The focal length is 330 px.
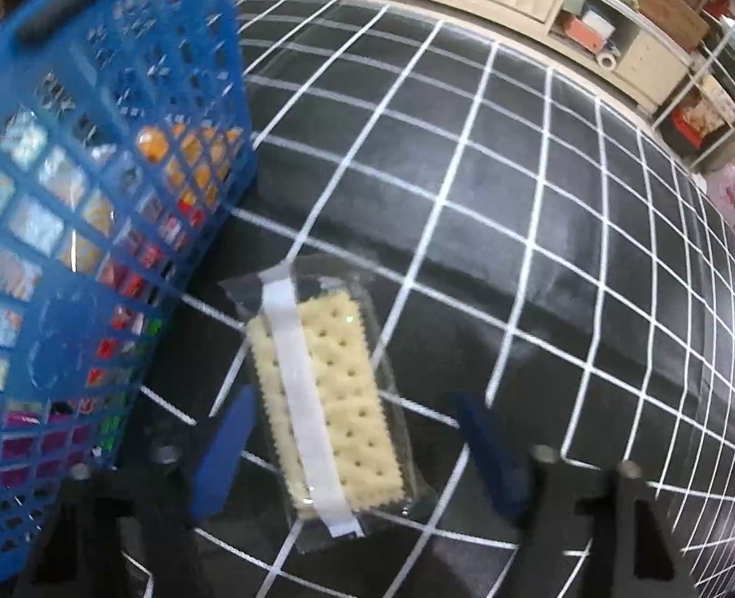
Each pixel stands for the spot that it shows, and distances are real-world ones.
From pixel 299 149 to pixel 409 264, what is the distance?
8.4 cm

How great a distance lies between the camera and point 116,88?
130mm

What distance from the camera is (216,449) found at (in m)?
0.07

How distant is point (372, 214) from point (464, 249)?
4.5 centimetres

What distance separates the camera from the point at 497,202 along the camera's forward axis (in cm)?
15.7

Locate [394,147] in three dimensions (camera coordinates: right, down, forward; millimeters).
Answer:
(15, -80, 162)

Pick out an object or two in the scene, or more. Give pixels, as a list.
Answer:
- basket (30, 204)

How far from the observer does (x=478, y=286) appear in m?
0.14

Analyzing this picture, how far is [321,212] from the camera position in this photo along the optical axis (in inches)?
5.83

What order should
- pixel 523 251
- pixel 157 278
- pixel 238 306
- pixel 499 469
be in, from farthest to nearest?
pixel 523 251
pixel 238 306
pixel 157 278
pixel 499 469

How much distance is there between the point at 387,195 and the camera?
6.02 inches

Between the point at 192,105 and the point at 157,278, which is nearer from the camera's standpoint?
the point at 192,105

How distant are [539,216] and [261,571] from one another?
222 millimetres

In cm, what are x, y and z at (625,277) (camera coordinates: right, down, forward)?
(15.5, -1.3, 15.2)

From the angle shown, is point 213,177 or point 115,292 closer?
point 115,292

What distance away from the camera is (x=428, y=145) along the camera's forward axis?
0.16m

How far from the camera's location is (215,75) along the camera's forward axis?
0.257 feet

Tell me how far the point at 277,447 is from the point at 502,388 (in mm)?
95
